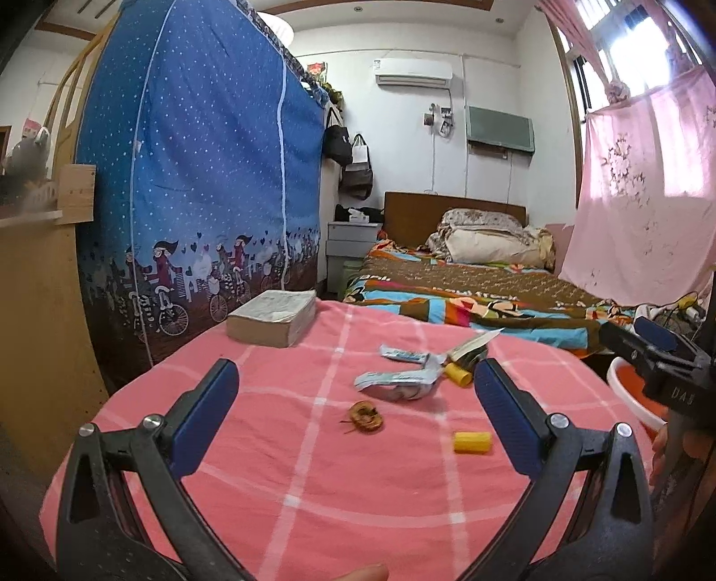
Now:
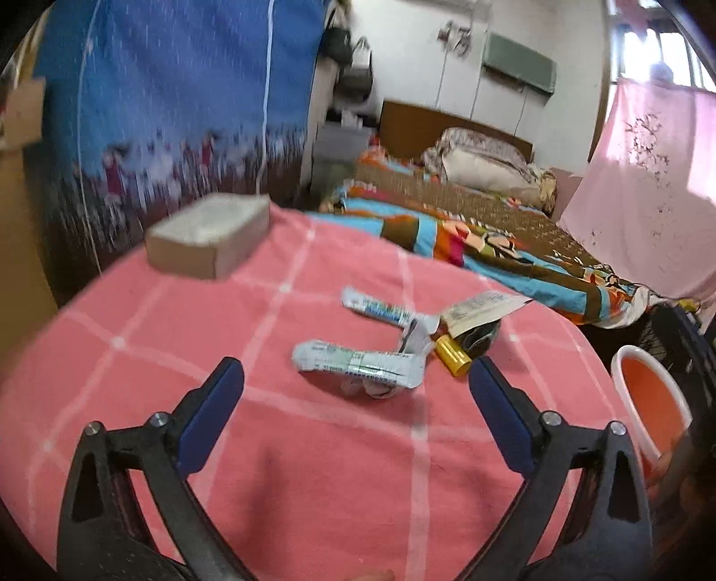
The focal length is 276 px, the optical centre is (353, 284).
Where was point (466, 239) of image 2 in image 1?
[471, 309]
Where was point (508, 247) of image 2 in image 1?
[511, 309]
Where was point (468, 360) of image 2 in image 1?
[467, 373]
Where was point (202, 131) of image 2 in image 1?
[234, 235]
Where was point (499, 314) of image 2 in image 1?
[484, 341]
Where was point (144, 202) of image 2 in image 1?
[189, 295]
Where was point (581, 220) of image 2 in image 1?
[579, 265]
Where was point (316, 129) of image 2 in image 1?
[327, 230]
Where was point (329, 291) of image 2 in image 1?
[369, 349]
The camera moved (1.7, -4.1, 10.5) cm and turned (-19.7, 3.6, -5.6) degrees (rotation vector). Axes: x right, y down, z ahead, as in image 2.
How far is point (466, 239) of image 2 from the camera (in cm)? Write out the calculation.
Match in image 1: (471, 309)
Lens distortion: too large to triangulate
Depth ≈ 60.9 cm
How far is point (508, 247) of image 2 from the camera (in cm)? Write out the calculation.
Match in image 1: (511, 309)
Lens distortion: too large to triangulate
Depth ≈ 76.8 cm
